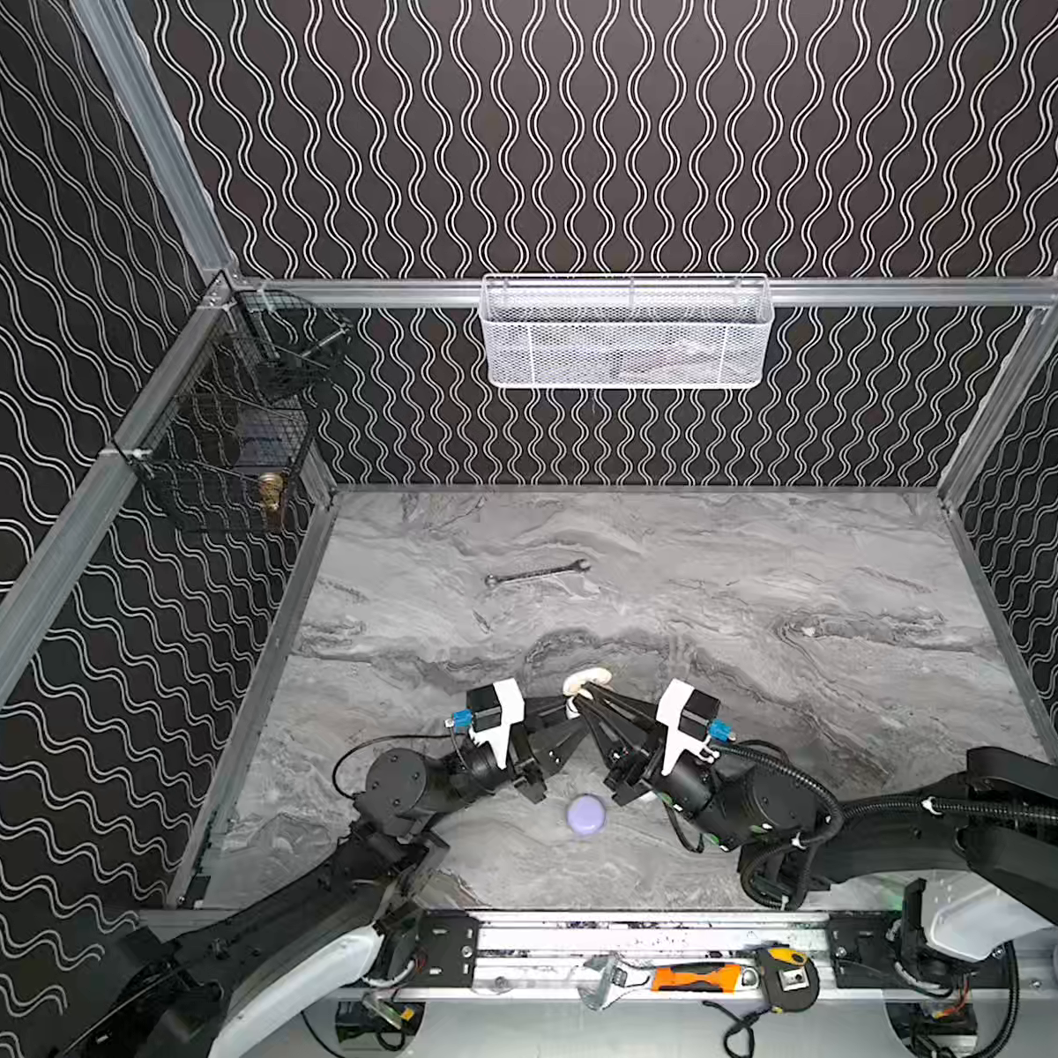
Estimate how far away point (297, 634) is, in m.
1.035
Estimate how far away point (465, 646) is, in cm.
102.6
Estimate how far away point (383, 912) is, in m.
0.600
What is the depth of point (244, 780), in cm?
90.2
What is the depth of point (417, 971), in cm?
74.6
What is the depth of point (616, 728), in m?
0.614
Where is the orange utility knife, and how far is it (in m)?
(729, 978), 0.734 m
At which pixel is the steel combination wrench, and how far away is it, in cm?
(576, 562), 111.8 cm
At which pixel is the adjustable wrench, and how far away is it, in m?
(596, 979), 0.737 m
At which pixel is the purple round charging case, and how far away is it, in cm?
(586, 815), 84.5 cm
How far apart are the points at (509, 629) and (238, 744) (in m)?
0.429
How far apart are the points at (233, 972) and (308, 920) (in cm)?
6.5
